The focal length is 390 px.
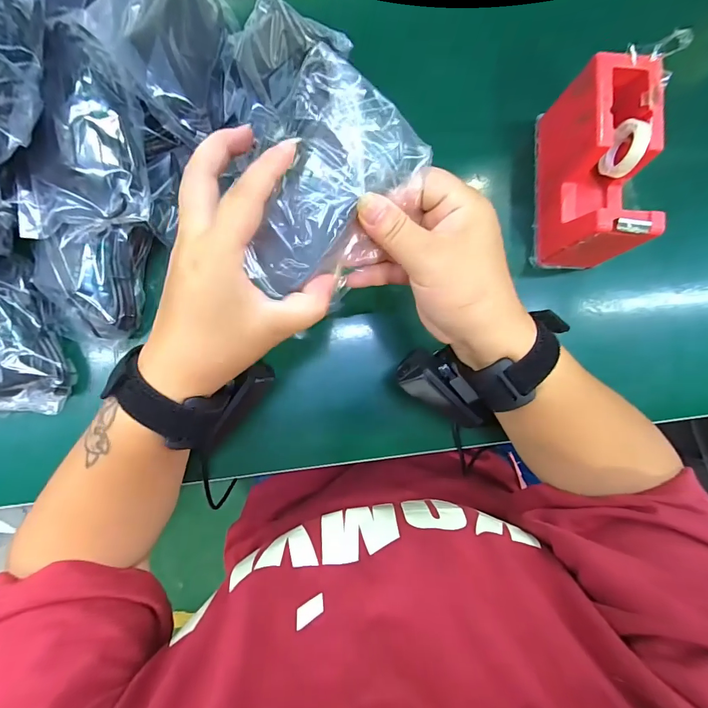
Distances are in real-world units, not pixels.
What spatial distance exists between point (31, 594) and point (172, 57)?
1.098 feet

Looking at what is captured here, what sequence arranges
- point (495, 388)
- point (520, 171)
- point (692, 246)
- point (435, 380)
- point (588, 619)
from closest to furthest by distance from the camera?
1. point (588, 619)
2. point (495, 388)
3. point (435, 380)
4. point (520, 171)
5. point (692, 246)

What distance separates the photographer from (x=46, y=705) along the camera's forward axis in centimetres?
17.3

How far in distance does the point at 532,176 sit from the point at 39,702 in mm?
456

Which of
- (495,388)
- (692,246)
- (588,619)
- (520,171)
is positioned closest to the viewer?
(588,619)

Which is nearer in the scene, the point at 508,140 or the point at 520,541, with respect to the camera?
the point at 520,541

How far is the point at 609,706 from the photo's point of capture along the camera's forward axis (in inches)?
5.91

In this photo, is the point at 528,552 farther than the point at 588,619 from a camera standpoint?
Yes

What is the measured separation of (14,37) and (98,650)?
13.62 inches

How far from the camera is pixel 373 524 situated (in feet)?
0.897

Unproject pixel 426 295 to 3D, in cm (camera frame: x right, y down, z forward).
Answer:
(4.0, -3.3, 21.7)

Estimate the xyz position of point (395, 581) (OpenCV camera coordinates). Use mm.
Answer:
(24, 132, 226)

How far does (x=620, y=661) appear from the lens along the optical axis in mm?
162

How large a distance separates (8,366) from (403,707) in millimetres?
312

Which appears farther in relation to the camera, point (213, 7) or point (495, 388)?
point (213, 7)

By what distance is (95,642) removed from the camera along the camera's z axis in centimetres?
20.4

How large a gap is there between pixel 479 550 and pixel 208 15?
0.399 m

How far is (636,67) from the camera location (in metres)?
0.272

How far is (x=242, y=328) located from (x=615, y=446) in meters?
0.241

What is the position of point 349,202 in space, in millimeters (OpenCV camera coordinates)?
(-2, -78, 202)

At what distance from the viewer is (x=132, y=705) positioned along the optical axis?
18.1 cm

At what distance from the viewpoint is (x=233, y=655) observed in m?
0.192

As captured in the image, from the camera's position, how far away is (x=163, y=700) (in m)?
0.180
